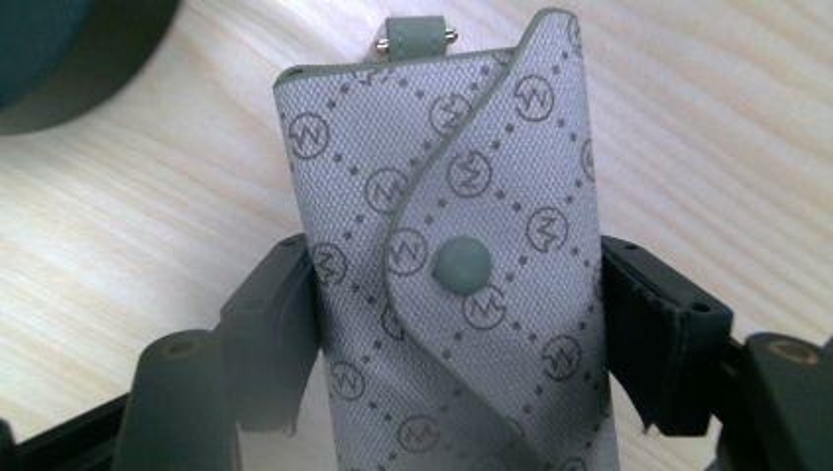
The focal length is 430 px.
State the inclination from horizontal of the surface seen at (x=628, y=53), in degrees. 0
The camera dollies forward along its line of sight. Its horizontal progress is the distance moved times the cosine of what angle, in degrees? 77
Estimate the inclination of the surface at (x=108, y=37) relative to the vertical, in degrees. 0
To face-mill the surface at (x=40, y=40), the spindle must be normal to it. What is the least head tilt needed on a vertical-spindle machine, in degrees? 1
